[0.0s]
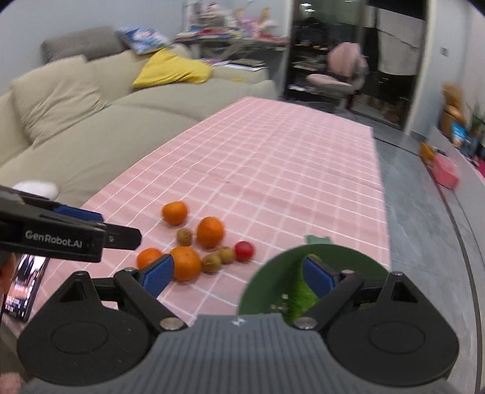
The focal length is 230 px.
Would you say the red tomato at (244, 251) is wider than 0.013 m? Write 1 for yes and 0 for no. 1
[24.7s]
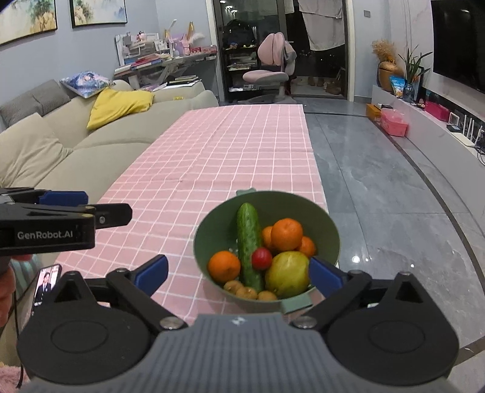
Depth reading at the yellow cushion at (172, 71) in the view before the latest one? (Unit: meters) around 1.137 m
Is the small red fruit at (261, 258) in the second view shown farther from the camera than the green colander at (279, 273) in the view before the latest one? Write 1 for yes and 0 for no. 1
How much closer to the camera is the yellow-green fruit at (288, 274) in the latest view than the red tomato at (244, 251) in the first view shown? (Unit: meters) 0.045 m
